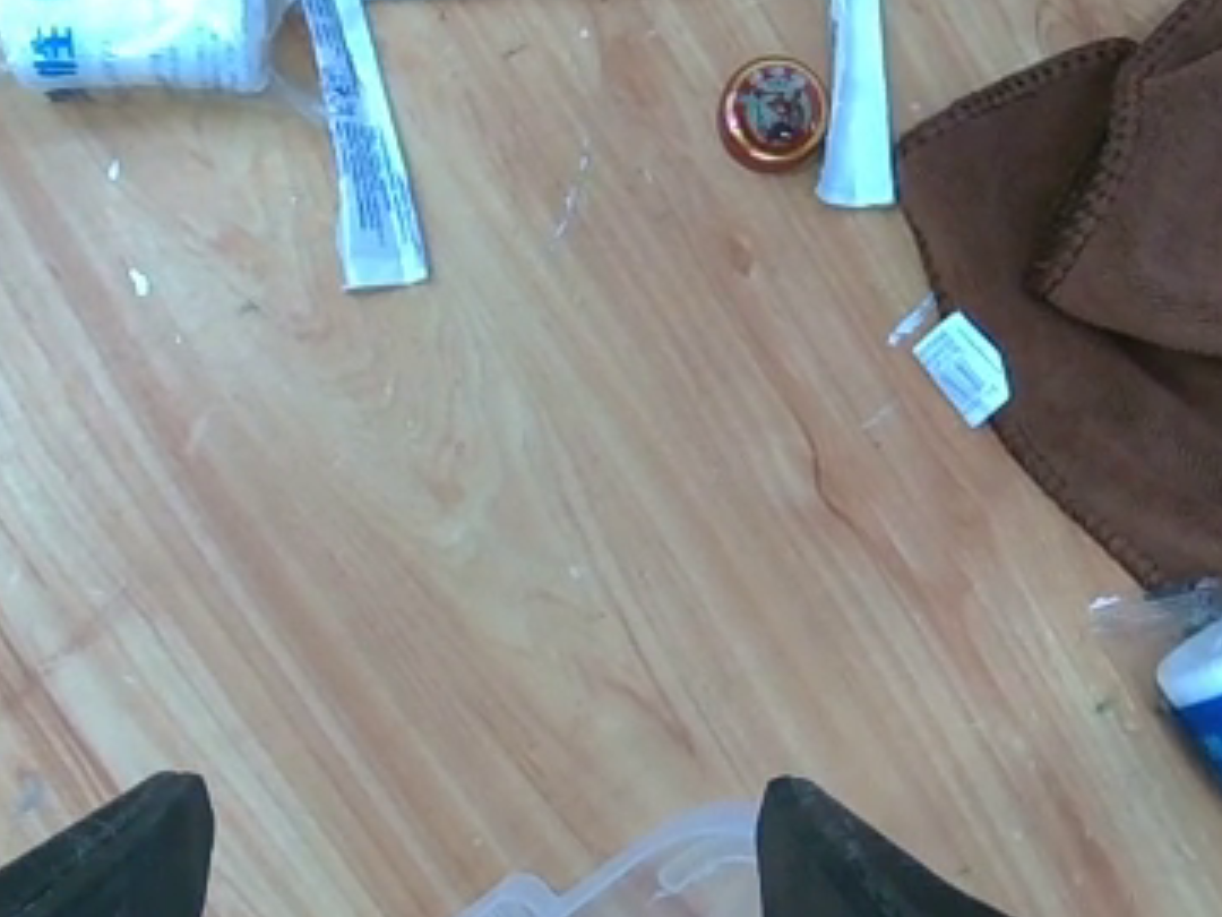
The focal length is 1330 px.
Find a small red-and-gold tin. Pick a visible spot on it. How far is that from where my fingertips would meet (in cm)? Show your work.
Where the fingertips would meet: pixel (479, 810), depth ~ 14.9 cm
Small red-and-gold tin: pixel (775, 110), depth ~ 30.9 cm
Forward = object depth - fingertip depth = 30.9 - 14.9 = 16.0 cm
Right of the fingertips ~ 6.3 cm
Down from the fingertips ~ -14.3 cm
Distance = sqrt(forward**2 + right**2 + down**2) = sqrt(16.0**2 + 6.3**2 + (-14.3)**2) = 22.4 cm
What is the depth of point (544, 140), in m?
0.312
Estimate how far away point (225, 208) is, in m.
0.307
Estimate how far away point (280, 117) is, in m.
0.307
